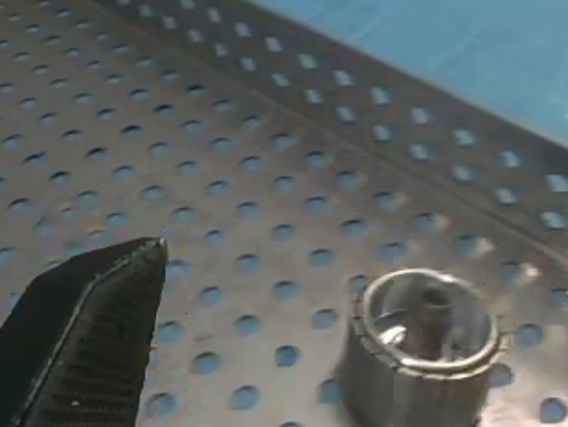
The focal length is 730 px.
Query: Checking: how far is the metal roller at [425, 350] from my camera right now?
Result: about 16.3 centimeters
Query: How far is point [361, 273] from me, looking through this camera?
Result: about 20.7 centimeters
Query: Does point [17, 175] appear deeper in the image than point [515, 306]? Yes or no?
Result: yes
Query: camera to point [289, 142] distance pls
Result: about 24.8 centimeters
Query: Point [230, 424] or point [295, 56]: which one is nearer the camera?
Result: point [230, 424]
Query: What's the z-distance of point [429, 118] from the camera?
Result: about 21.4 centimeters
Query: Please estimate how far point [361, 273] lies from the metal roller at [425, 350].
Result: about 4.7 centimeters
